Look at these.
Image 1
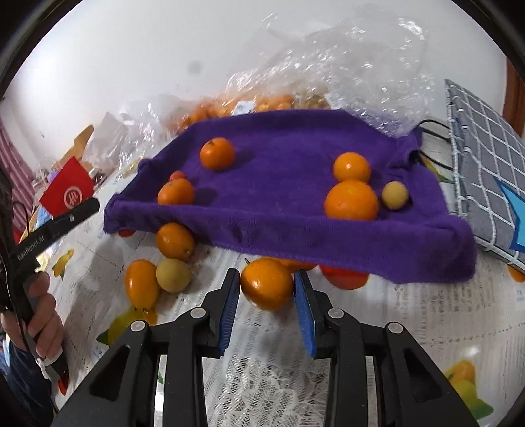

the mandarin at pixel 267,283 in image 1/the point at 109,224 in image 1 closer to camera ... the mandarin at pixel 267,283 in image 1
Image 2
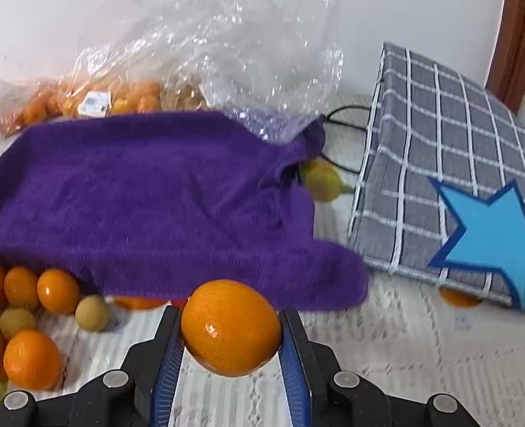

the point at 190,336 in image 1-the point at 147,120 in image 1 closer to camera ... the point at 190,336 in image 1
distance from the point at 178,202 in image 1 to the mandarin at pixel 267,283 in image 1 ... 0.13 meters
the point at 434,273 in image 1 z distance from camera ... 0.10 meters
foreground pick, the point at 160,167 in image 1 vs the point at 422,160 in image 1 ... the point at 422,160 in image 1
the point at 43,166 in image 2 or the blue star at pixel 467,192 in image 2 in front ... the blue star at pixel 467,192 in image 2
